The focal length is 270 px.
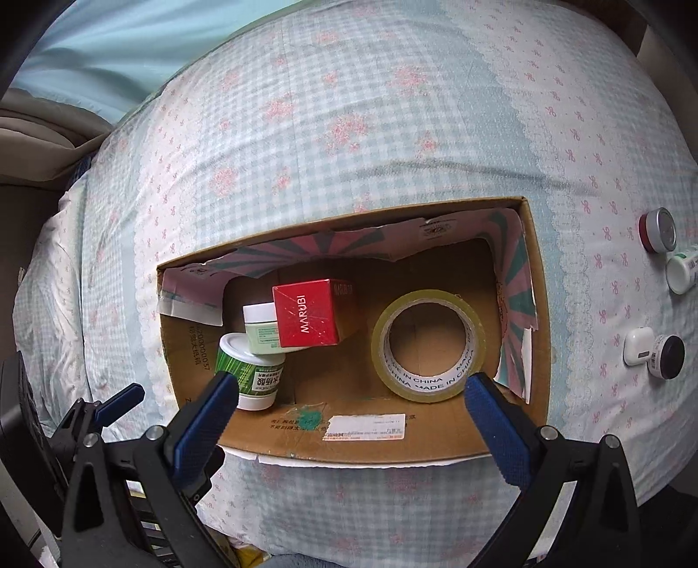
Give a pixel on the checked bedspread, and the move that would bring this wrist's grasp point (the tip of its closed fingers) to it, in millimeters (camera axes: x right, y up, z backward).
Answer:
(393, 109), offset (42, 227, -91)

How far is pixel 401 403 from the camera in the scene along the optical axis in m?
0.218

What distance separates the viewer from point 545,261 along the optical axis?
0.205 m

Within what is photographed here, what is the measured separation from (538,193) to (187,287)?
0.365 meters

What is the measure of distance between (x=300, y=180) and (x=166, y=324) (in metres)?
0.199

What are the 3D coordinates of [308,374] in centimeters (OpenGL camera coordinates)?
(-4.2, -7.6, -25.9)

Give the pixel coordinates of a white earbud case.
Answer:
(638, 346)

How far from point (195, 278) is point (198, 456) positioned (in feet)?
0.735

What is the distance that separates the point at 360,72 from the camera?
222mm

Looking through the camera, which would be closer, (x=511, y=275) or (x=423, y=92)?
(x=511, y=275)

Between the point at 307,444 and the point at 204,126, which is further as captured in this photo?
the point at 204,126

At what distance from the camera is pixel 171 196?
305 mm

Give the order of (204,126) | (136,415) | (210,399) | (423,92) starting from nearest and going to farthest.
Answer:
(210,399) < (423,92) < (204,126) < (136,415)

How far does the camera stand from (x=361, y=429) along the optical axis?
0.193m

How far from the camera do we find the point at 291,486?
0.927 feet

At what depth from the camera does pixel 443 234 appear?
190mm

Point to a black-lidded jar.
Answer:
[668, 356]

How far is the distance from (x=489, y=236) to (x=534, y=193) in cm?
8.2

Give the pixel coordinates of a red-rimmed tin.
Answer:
(658,230)

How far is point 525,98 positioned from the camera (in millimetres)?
180

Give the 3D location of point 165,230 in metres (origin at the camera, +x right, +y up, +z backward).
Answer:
(-0.265, 0.098, -0.311)

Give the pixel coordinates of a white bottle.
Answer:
[683, 273]
